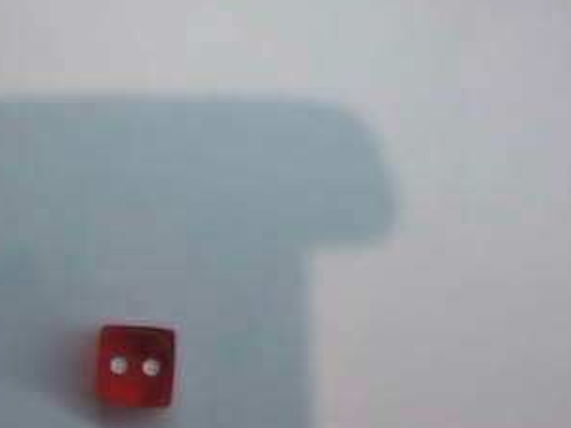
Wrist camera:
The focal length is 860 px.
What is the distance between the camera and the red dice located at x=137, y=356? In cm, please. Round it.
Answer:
14 centimeters
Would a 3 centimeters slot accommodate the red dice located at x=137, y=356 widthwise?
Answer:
yes
